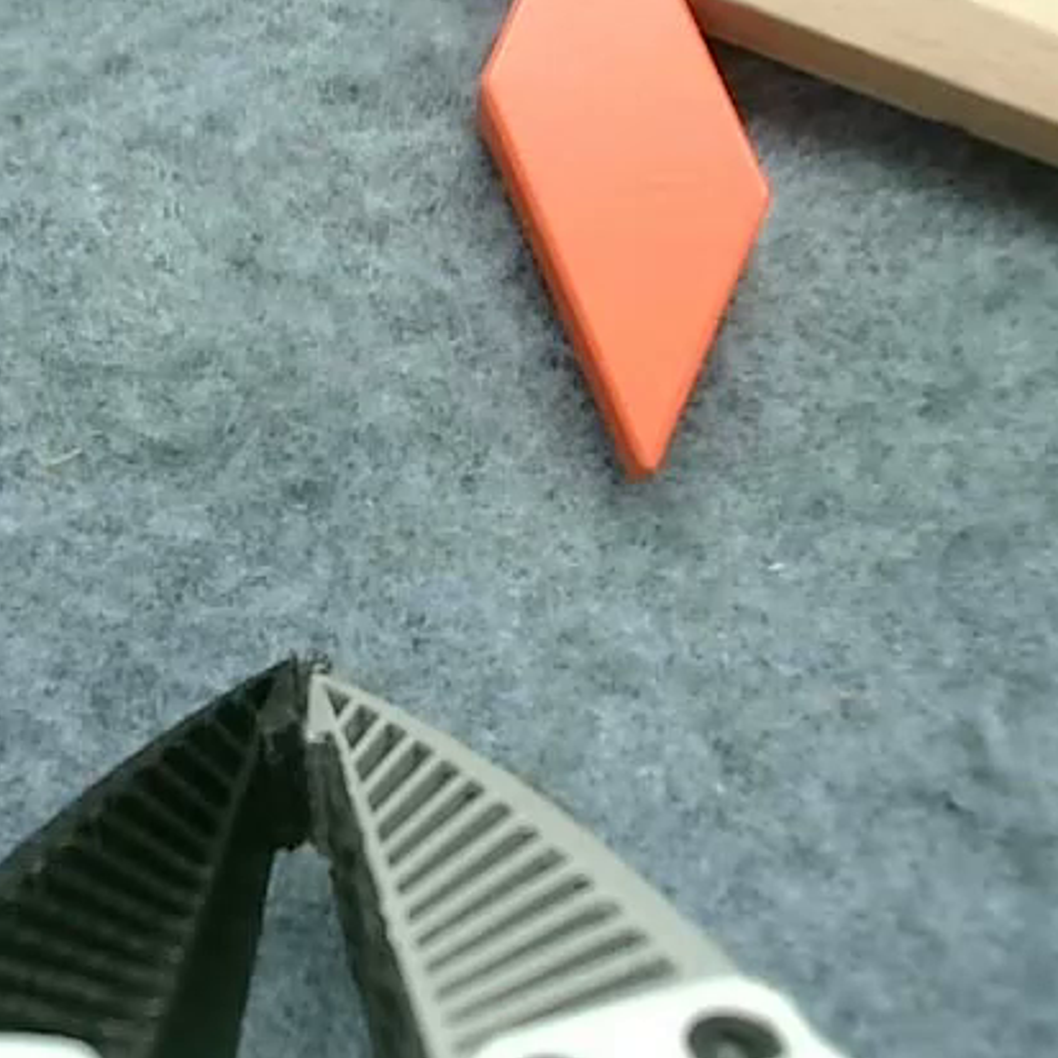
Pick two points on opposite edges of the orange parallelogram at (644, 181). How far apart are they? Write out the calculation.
True size ~ 2.7 cm
Edge pixels: (515, 212), (757, 154)
Apparent size = sqrt((757 - 515)**2 + (212 - 154)**2) = 249 px
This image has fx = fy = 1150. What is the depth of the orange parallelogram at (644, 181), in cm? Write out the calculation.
Depth = focal length * true size / apparent size = 1150 * 2.7 / 249 = 12.5 cm
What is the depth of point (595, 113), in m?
0.129
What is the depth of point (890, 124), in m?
0.136
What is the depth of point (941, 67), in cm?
12.7
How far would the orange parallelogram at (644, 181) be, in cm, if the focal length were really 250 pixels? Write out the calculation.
Depth = focal length * true size / apparent size = 250 * 2.7 / 249 = 2.7 cm
